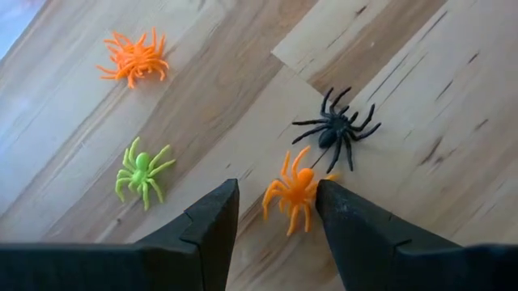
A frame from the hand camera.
With a gradient filter shading the lower part of the frame, which of the black spider at (341, 129) or the orange spider at (297, 189) receives heavier shading?
=> The orange spider
Suppose the green spider at (137, 176) stays put and the orange spider at (297, 189) gets nudged away from it. Seen from the camera, does the orange spider at (297, 189) slide right or left?
=> Right
If a grasp were aimed at the exact centre of this view, on which side of the gripper would the green spider at (137, 176) be, right or left?
=> Left
Could the gripper sweep through the whole left half of the photo and hit the black spider at (341, 129)?
=> No
